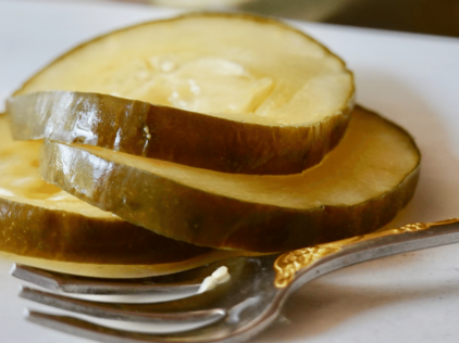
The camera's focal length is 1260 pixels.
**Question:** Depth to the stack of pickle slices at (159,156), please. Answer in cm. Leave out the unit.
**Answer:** 16.1

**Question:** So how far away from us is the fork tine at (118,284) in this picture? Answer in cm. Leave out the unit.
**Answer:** 14.9

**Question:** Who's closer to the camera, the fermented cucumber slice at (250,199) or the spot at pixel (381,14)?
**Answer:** fermented cucumber slice at (250,199)

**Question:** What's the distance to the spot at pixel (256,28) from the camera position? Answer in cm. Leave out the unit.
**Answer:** 19.3

